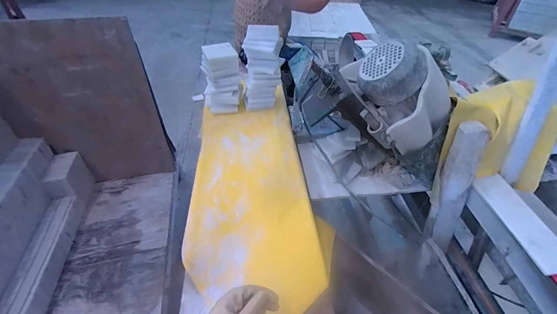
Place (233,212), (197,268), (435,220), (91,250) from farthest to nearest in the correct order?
1. (91,250)
2. (435,220)
3. (233,212)
4. (197,268)

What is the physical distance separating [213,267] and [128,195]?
104.6cm

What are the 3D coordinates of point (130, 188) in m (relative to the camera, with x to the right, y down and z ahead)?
(-0.822, 0.173, 1.415)

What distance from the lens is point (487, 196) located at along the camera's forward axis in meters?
0.720

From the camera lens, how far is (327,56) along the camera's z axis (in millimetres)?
2107

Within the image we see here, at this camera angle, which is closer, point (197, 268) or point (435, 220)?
point (197, 268)

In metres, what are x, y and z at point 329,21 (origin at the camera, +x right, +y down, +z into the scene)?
(0.461, -1.216, 2.281)

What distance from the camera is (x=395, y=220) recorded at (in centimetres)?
156.8

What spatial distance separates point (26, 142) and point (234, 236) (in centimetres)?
122.3

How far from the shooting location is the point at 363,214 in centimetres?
131.4

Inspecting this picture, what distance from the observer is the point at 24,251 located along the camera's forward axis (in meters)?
1.004

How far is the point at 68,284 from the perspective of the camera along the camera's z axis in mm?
1044

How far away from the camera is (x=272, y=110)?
0.982 meters

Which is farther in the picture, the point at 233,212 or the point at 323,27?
the point at 323,27

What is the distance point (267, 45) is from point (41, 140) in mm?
1194

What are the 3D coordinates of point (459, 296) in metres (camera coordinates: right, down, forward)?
(0.508, 0.391, 0.712)

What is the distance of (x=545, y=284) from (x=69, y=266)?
5.281 ft

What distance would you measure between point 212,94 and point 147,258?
787 mm

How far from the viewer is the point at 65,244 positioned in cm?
112.1

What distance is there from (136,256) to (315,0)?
5.278ft

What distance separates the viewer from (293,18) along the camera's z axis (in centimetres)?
218.3

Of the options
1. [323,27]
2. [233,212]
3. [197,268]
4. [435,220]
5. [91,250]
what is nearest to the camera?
[197,268]

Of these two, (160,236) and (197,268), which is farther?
(160,236)
